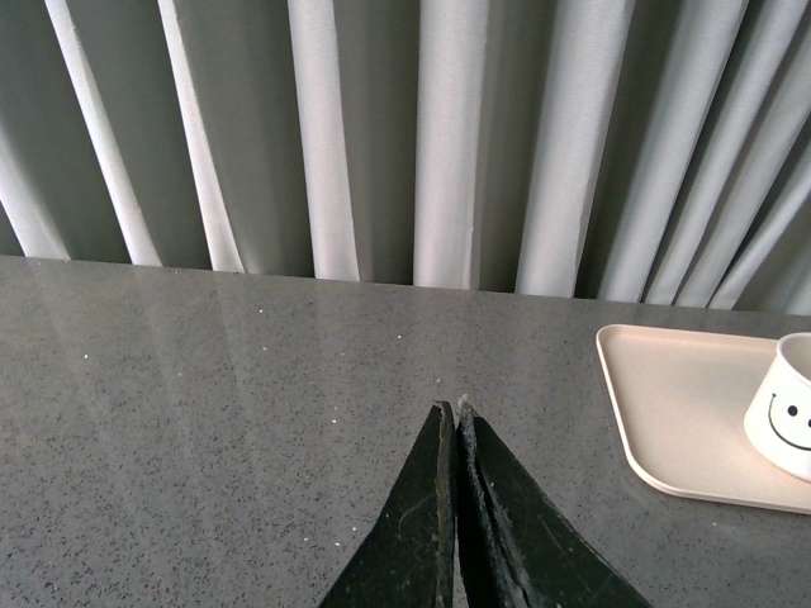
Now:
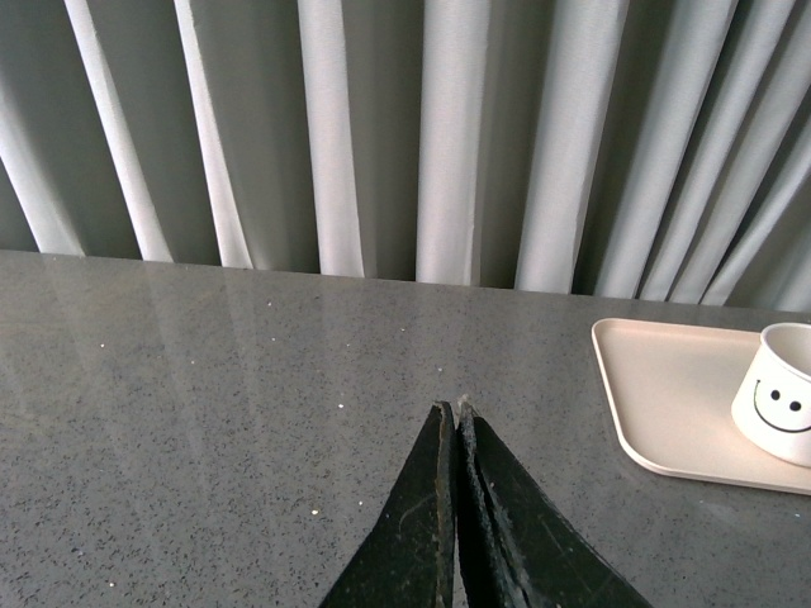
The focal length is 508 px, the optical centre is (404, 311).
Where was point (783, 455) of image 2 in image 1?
[801, 473]
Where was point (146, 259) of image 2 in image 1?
[134, 263]
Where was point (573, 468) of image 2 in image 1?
[578, 488]
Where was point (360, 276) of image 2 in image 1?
[355, 280]
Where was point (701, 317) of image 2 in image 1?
[708, 321]
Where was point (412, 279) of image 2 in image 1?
[409, 283]
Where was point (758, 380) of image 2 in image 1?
[773, 394]
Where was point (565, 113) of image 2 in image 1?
[569, 111]
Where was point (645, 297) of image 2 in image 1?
[651, 300]
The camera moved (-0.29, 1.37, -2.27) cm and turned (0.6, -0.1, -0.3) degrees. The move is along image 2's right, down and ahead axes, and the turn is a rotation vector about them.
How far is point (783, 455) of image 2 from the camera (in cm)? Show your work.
Match in image 1: (801, 473)
Lens distortion: small
Corrected for the turn = (801, 473) rotated by (-0.6, 0.1, 0.3) degrees = (803, 481)
Disparity in y = 481 - 455 = 26 px
Pixels from centre = 481 - 311 = 170 px
Depth = (focal length * move down - pixels from centre * move ahead) / disparity = (508 * 1.37 - 170 * (-2.27)) / 26 = (695.96 - (-385.9)) / 26 = 1081.86 / 26 = 41.6 cm
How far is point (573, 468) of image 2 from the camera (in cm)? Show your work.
Match in image 1: (578, 488)
Lens distortion: small
Corrected for the turn = (578, 488) rotated by (-0.6, 0.1, 0.3) degrees = (579, 495)
Disparity in y = 495 - 468 = 27 px
Pixels from centre = 495 - 311 = 184 px
Depth = (focal length * move down - pixels from centre * move ahead) / disparity = (508 * 1.37 - 184 * (-2.27)) / 27 = (695.96 - (-417.68)) / 27 = 1113.64 / 27 = 41.2 cm
